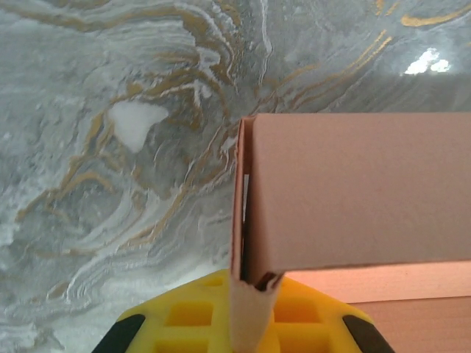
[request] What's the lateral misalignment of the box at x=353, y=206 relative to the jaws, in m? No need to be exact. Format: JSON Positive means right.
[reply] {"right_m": 0.02}
